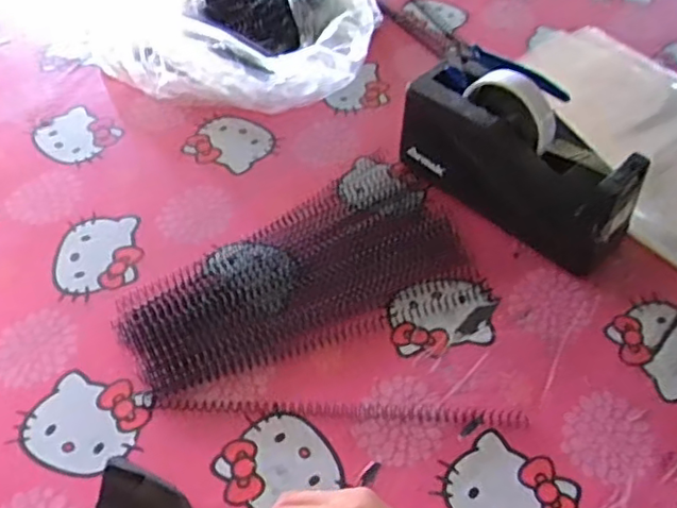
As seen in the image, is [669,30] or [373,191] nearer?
[373,191]

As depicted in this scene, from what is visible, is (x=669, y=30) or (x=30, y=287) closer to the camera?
(x=30, y=287)

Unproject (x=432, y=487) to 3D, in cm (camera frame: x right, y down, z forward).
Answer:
(6.2, 15.6, 43.4)

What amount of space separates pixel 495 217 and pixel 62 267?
0.370 meters

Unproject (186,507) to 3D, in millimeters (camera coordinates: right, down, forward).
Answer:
(-95, 159, 408)

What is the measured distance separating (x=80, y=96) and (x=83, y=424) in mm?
378

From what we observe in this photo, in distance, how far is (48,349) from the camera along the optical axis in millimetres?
496

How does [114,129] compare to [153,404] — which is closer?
[153,404]

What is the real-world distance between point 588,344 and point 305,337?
0.219 meters

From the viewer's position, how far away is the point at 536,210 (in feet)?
1.726

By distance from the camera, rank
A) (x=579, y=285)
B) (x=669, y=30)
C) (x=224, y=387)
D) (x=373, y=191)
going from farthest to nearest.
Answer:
1. (x=669, y=30)
2. (x=373, y=191)
3. (x=579, y=285)
4. (x=224, y=387)

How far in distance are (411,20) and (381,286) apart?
401 millimetres

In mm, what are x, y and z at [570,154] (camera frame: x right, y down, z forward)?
(181, -78, 509)

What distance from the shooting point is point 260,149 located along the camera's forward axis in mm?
636

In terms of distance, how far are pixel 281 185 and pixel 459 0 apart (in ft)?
1.316

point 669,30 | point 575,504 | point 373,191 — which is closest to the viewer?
point 575,504

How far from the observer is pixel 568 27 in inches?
32.19

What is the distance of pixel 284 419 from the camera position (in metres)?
0.461

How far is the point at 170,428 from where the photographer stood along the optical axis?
0.455m

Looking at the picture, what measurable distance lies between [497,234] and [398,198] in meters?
0.094

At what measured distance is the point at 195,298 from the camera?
519mm

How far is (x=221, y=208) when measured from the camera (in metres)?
0.585

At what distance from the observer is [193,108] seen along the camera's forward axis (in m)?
0.670
